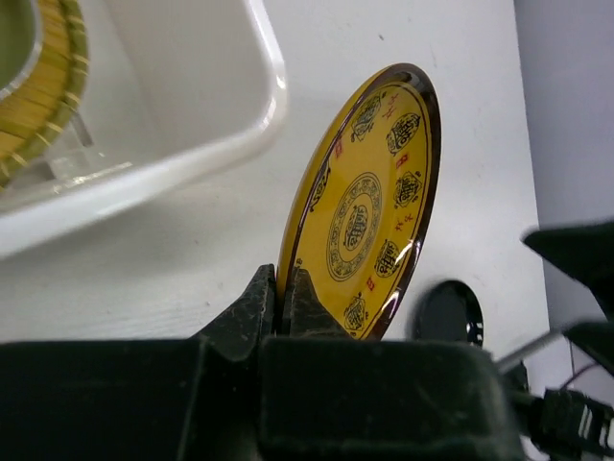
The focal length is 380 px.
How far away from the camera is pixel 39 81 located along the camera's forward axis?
0.200 meters

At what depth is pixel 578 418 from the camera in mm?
468

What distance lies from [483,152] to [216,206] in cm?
47.0

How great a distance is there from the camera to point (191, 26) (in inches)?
8.16

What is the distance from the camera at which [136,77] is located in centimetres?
30.0

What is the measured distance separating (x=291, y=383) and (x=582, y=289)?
875 mm

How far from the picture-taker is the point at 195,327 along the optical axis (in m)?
0.325

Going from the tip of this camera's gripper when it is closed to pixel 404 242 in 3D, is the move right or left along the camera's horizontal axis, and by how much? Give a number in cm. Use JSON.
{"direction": "right", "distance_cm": 6.8}

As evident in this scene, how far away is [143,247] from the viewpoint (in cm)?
30.4

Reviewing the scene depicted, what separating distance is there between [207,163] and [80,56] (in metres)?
0.124

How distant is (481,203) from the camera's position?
1.953 feet

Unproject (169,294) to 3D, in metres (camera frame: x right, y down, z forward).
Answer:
(-0.109, 0.050, 0.314)

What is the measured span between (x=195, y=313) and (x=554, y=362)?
0.714 meters

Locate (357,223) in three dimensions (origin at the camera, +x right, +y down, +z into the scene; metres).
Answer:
(0.030, -0.006, 0.195)

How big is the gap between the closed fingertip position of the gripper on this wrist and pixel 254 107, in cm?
8.6

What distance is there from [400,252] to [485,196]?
0.457 metres

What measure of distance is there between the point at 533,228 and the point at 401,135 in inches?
24.81

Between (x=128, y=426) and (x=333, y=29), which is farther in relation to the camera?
(x=333, y=29)

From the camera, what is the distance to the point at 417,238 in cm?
22.6

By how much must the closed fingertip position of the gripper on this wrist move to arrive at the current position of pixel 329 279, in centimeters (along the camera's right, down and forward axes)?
(2.0, 0.6, 3.7)

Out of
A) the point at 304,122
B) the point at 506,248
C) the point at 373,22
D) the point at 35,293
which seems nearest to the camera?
the point at 35,293

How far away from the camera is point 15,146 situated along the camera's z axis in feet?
0.641

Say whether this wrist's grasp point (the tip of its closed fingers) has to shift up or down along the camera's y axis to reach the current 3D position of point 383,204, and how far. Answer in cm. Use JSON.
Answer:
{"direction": "up", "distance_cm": 3.4}

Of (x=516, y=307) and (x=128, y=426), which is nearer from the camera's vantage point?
(x=128, y=426)

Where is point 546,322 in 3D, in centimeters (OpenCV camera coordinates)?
(46.6, 16.6, 70.5)

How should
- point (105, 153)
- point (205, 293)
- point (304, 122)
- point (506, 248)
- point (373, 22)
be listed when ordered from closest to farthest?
1. point (105, 153)
2. point (205, 293)
3. point (304, 122)
4. point (373, 22)
5. point (506, 248)

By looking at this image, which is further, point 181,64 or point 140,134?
point 140,134
